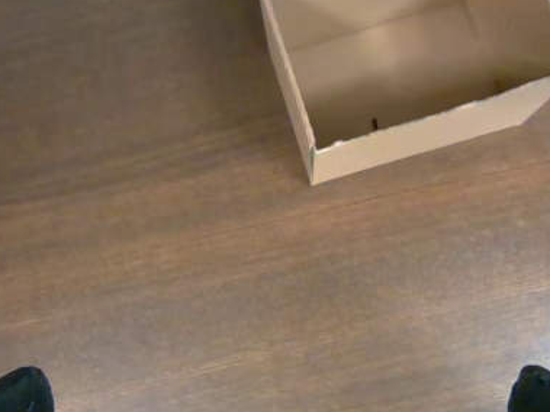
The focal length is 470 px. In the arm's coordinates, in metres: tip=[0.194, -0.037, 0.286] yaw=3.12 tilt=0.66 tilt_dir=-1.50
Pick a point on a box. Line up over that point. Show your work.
Box: at (421, 47)
Spot straight below the gripper: (308, 336)
Gap right in the image: about 0.103 m
Gap up in the image: about 0.260 m
Image right, in the arm's axes = (cos(yaw), sin(yaw)) = (cos(3.12), sin(3.12)) = (-1.000, 0.022)
Image up, in the arm's axes = (-sin(yaw), cos(yaw)) = (-0.022, -1.000)
Move = gap right * image right + gap up * image up = 0.103 * (-1.000, 0.022) + 0.260 * (-0.022, -1.000) = (-0.109, -0.258) m
Target = tip + move = (0.194, -0.037) + (-0.109, -0.258) = (0.085, -0.295) m
Distance to move = sqrt((-0.109)^2 + (-0.258)^2) = 0.280 m
Lined up before the move (within 0.02 m)? 0.280 >= 0.02, so no
